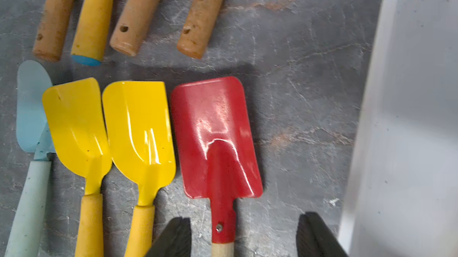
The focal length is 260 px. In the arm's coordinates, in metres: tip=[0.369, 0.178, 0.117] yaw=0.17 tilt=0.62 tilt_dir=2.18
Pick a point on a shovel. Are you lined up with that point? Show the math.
Shovel: pixel (220, 170)
Spot straight below the gripper: (285, 174)
Error right in the image ~ -0.053 m
Error up in the image ~ 0.001 m
Image right, in the arm's axes = (cos(yaw), sin(yaw)) = (cos(0.17), sin(0.17)) = (0.986, 0.169)
Image up, in the arm's axes = (-sin(yaw), cos(yaw)) = (-0.169, 0.986)
Move = error right * image right + error up * image up = -0.053 * (0.986, 0.169) + 0.001 * (-0.169, 0.986) = (-0.052, -0.008) m
Target = tip + move = (0.369, 0.178) + (-0.052, -0.008) = (0.317, 0.170) m
Distance to move = sqrt((-0.052)**2 + (-0.008)**2) = 0.053 m
Lined up (within 0.02 m)? 0.053 >= 0.02, so no
